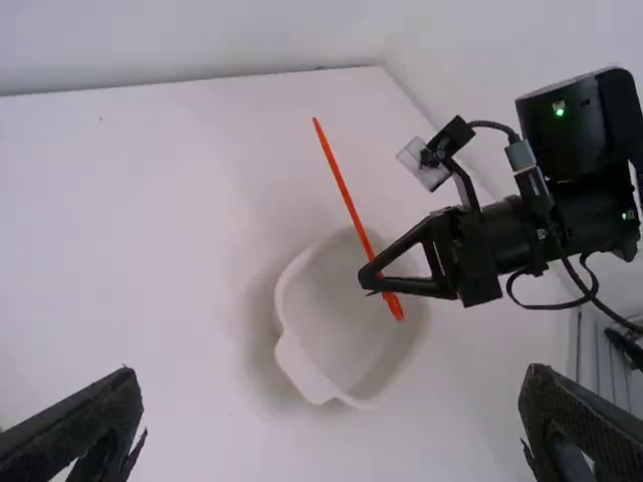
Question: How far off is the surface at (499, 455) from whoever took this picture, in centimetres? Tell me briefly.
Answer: The camera sees the surface at (499, 455) at a depth of 44.3 centimetres.

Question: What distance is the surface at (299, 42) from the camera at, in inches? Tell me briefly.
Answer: The camera sees the surface at (299, 42) at a depth of 23.4 inches.

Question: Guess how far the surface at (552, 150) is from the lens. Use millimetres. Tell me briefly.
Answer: From the viewpoint of this photo, the surface at (552, 150) is 267 millimetres away.

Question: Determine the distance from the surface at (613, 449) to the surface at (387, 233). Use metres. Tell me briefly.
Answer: The straight-line distance between the surface at (613, 449) and the surface at (387, 233) is 0.478 metres.

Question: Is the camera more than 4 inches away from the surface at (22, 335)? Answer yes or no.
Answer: Yes.

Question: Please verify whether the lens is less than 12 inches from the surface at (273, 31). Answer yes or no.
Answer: No.

